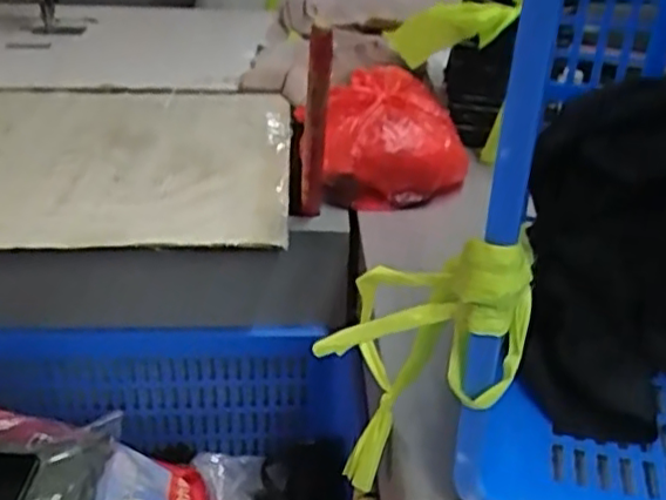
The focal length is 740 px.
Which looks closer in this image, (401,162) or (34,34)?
(401,162)

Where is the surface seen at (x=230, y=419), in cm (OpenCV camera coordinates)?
(-12.9, 21.4, 93.9)

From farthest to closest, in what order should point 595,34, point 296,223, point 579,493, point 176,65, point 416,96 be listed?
point 176,65
point 416,96
point 296,223
point 595,34
point 579,493

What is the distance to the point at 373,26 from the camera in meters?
1.35

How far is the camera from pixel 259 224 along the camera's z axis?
0.80 metres

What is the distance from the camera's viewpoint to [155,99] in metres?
1.13

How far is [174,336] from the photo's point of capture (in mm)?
884

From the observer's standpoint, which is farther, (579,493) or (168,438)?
(168,438)

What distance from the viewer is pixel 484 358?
42.7 cm

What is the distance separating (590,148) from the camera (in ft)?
1.57

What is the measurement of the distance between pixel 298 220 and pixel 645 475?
45.6cm

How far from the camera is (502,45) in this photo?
0.82 m

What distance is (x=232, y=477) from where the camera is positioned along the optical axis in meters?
0.94

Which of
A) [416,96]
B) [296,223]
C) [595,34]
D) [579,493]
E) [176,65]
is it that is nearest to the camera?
[579,493]

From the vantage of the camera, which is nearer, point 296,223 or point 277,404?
point 296,223

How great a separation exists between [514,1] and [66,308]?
65.4cm

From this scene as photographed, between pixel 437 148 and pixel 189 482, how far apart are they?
50.7 cm

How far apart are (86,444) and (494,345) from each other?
0.61 metres

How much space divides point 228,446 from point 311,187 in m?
0.37

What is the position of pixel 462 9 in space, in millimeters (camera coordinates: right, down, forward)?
(177, -328, 1001)

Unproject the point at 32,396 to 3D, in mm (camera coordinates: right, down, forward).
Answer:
(-363, 176, 910)

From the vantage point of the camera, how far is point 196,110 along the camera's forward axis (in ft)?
3.60

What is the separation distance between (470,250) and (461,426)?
0.12m
